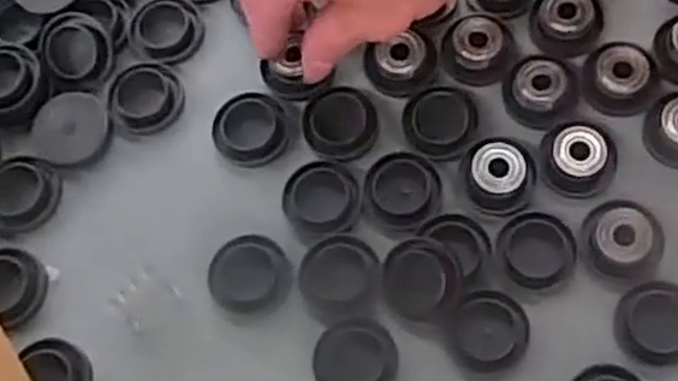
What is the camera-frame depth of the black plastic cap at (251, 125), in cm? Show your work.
Opposite edges: (211, 129), (290, 129)
Real span parallel to the image plane ≈ 3.4 cm
Span in the image = 290 - 211 = 79 px
Focal length ≈ 850 px
Depth = focal length × real span / span in the image = 850 × 3.4 / 79 = 36.6 cm
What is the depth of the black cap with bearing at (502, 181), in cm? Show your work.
Opposite edges: (498, 138), (498, 215)
Real span parallel to the image plane ≈ 3.2 cm
Span in the image = 215 - 138 = 77 px
Depth = focal length × real span / span in the image = 850 × 3.2 / 77 = 35.3 cm
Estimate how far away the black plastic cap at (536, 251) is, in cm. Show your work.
Opposite edges: (496, 249), (576, 249)
Real span parallel to the image plane ≈ 3.2 cm
Span in the image = 576 - 496 = 80 px
Depth = focal length × real span / span in the image = 850 × 3.2 / 80 = 34.0 cm
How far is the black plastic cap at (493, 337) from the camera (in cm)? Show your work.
Opposite edges: (488, 290), (488, 374)
Real span parallel to the image plane ≈ 3.3 cm
Span in the image = 374 - 290 = 84 px
Depth = focal length × real span / span in the image = 850 × 3.3 / 84 = 33.4 cm
